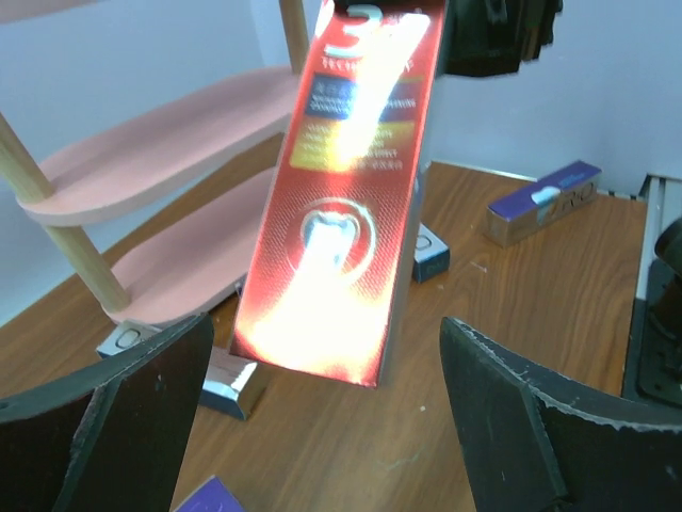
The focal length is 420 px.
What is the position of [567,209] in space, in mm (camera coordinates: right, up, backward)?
(314, 71, -589)

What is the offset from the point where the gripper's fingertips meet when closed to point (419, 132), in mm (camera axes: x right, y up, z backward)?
(35, 72, -9)

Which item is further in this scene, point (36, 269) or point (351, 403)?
point (36, 269)

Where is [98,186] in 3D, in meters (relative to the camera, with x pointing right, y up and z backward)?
(-0.244, 0.072, -0.402)

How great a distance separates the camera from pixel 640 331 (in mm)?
439

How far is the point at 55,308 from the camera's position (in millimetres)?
565

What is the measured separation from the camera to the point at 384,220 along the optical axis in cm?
15.0

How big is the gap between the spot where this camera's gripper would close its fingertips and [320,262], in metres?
0.023

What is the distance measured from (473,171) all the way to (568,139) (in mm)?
152

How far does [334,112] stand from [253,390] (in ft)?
1.077

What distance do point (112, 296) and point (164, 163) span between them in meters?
0.183

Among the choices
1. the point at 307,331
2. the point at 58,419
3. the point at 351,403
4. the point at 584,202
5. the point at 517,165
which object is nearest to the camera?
the point at 58,419

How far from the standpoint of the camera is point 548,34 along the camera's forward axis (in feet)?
0.659

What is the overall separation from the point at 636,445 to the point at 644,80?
26.87 inches

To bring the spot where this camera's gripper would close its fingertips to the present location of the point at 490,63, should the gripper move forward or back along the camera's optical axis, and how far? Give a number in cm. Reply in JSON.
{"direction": "forward", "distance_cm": 6.7}

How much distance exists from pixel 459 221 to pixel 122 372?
0.567 metres

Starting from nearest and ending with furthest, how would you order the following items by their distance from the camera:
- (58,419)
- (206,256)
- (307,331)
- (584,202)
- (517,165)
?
(58,419), (307,331), (206,256), (584,202), (517,165)

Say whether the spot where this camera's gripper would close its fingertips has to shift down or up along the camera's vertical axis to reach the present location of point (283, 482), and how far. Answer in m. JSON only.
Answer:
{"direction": "down", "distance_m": 0.176}

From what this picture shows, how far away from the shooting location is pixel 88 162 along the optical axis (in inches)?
17.38

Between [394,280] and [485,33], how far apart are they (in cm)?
15.0

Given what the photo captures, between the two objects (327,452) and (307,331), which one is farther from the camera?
(327,452)

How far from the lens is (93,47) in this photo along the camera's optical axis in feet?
1.947

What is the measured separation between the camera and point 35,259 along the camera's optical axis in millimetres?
596

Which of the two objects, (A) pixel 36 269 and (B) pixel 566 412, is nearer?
(B) pixel 566 412

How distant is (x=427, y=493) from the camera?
1.151 ft

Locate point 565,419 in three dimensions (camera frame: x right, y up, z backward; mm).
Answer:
(36, -26, -67)

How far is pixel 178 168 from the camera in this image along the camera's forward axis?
41.2 centimetres
